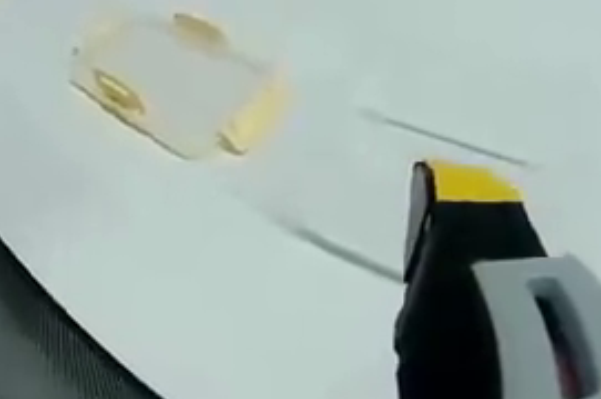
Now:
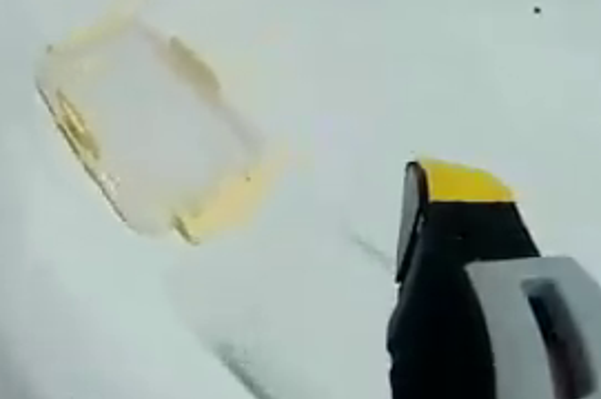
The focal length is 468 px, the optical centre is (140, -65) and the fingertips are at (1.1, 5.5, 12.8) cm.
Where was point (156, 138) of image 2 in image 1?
[184, 89]
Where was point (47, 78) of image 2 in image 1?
[79, 73]
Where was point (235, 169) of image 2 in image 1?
[258, 90]
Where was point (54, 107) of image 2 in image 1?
[92, 91]
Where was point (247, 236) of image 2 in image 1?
[281, 136]
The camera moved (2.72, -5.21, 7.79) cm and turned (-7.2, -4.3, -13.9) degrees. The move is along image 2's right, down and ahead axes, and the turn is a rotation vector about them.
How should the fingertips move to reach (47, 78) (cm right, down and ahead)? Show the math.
In image 1: (79, 73)
Lens distortion: small
With the camera's turn undone = (79, 73) rotated by (7.2, 4.3, 13.9) degrees = (92, -3)
Parallax in y = -3 - 78 = -81 px
Pixels from centre = -3 - (-65) = 62 px
Depth = (focal length · move down - pixels from centre · move ahead) / parallax = (468 · (-5.21) - 62 · 7.79) / (-81) = (-2438.28 - 482.98) / (-81) = -2921.26 / (-81) = 36.1 cm
Right of the camera ≈ -7.5 cm
Down from the camera ≈ 11.6 cm
Offset = (right, down, depth) - fingertips = (-7.5, 11.6, 36.1) - (1.1, 5.5, 12.8) = (-8.6, 6.1, 23.3) cm
Is that point where the fingertips would close? no
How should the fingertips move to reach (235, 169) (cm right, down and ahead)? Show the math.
In image 1: (258, 90)
Lens distortion: too large to triangulate
Estimated depth ≈ 27.7 cm
Right of the camera ≈ 6.3 cm
Down from the camera ≈ 15.5 cm
Offset = (right, down, depth) - fingertips = (6.3, 15.5, 27.7) - (1.1, 5.5, 12.8) = (5.2, 10.0, 14.9) cm
Is that point where the fingertips would close? no
